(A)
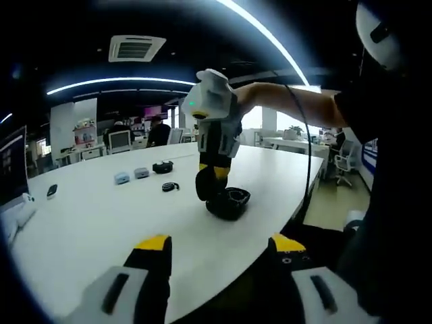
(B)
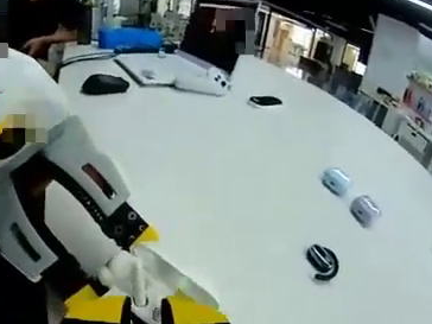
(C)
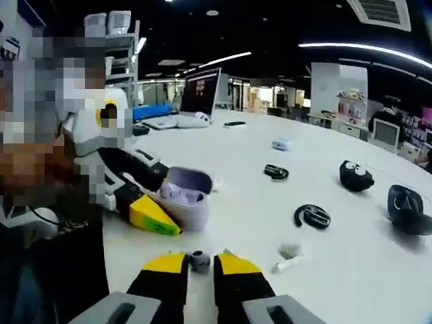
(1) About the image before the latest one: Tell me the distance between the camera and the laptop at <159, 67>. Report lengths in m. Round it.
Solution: about 0.7m
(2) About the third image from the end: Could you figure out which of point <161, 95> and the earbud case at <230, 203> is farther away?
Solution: point <161, 95>
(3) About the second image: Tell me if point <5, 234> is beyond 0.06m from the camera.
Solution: yes
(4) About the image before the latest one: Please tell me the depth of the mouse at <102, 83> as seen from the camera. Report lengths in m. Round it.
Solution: about 0.4m
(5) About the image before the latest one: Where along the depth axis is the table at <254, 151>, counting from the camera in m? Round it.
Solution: about 0.4m
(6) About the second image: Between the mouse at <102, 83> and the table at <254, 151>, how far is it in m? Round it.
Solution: about 0.3m
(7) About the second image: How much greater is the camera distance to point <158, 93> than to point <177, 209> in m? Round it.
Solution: about 0.3m
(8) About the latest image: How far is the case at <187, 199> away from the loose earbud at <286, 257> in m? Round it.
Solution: about 0.1m
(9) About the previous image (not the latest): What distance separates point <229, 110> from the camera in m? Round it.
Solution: about 0.5m
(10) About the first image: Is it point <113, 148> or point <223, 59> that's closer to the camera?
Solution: point <113, 148>
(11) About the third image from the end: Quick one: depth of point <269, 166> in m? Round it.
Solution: about 0.5m
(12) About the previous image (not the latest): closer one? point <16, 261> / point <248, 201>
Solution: point <16, 261>
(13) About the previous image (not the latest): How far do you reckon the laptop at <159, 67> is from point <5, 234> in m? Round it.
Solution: about 0.6m
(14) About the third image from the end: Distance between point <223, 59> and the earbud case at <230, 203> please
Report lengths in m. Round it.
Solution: about 3.9m
